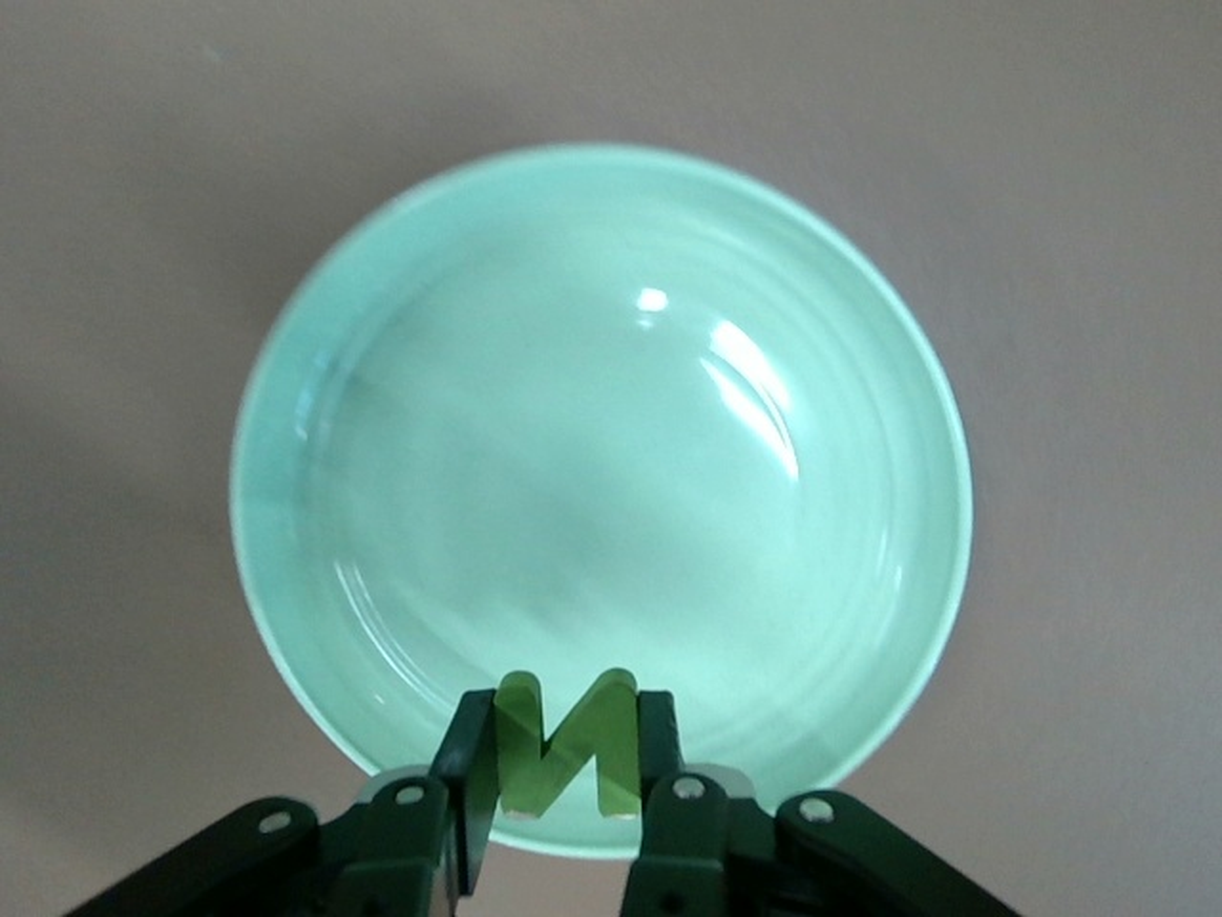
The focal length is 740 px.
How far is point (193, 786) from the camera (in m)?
0.25
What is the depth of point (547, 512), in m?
0.22
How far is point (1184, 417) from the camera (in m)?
0.21
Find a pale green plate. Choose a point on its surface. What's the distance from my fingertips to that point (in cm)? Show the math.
Where the fingertips would meet: pixel (566, 730), depth ~ 16.4 cm
Pale green plate: pixel (596, 411), depth ~ 20.9 cm
Ahead = object depth - fingertip depth = 20.9 - 16.4 = 4.5 cm
Right of the fingertips ~ 0.5 cm
Down from the fingertips ~ -7.4 cm
Distance = sqrt(ahead**2 + right**2 + down**2) = sqrt(4.5**2 + 0.5**2 + (-7.4)**2) = 8.7 cm
